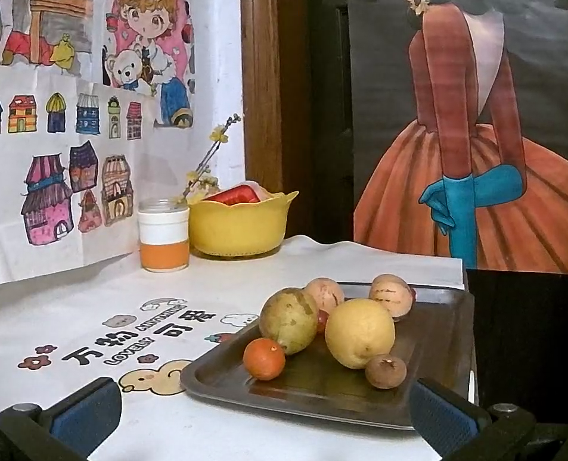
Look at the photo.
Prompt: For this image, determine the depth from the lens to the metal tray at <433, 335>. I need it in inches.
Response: Roughly 16 inches

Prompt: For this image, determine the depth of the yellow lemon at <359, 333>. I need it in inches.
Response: Roughly 13 inches

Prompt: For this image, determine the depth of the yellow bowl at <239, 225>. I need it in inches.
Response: Roughly 29 inches

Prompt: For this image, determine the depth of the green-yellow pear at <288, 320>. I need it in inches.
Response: Roughly 14 inches

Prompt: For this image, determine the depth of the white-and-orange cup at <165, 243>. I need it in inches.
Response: Roughly 26 inches

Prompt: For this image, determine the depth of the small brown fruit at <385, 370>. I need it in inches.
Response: Roughly 12 inches

